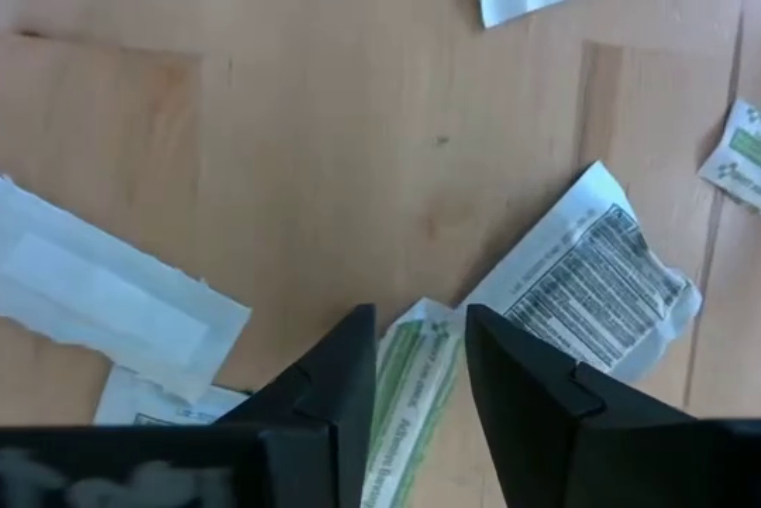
In the wrist cam view, is the green-striped strip packet at (410, 388) up or down from where the gripper points, and by how much? Tell me briefly.
Should be 1.6 centimetres down.
Estimate the left/right move needed to align the gripper with the green-striped strip packet at (410, 388). Tell me briefly.
Roughly 0.5 centimetres left for the green-striped strip packet at (410, 388).
How far away does the green-striped strip packet at (410, 388) sit from the point where this was shot? Tell me briefly.
Depth: 11.3 centimetres.
